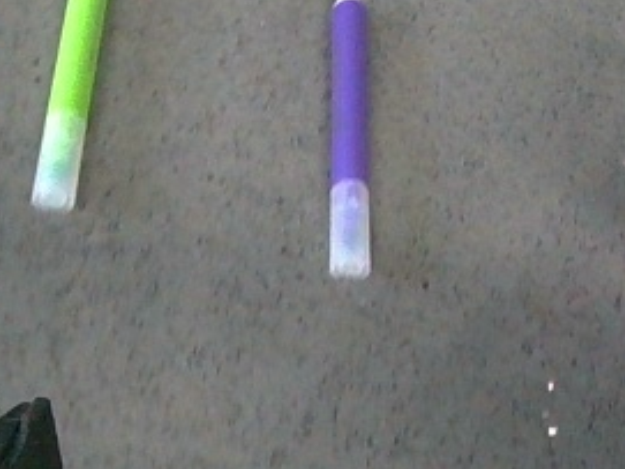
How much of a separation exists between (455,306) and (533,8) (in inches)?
6.63

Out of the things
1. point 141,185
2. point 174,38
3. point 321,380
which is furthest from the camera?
point 174,38

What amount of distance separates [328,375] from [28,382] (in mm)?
103

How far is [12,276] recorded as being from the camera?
12.87 inches

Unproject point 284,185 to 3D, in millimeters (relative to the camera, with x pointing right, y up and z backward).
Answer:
(-11, 19, -365)

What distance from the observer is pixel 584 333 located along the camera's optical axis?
1.167 ft

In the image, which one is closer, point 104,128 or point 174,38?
point 104,128

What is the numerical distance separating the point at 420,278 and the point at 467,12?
0.144m

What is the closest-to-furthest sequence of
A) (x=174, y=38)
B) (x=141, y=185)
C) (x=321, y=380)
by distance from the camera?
(x=321, y=380)
(x=141, y=185)
(x=174, y=38)

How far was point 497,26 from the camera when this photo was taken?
428 millimetres

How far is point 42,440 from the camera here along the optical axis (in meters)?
0.097

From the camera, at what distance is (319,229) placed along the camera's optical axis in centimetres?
35.9

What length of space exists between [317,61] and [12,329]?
0.171 m

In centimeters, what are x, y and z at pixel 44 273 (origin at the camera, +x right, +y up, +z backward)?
(-9.5, -1.4, -32.9)

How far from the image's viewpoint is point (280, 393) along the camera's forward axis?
0.323 metres

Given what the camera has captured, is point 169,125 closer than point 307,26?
Yes

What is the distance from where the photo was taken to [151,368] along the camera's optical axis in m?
0.320

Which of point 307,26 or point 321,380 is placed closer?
point 321,380

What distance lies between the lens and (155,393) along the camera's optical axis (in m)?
0.315

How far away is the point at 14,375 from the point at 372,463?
124mm

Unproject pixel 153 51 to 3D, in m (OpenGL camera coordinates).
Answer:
(-0.066, 0.076, -0.386)

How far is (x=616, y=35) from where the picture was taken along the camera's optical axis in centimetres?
43.9

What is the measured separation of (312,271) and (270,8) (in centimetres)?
13.1
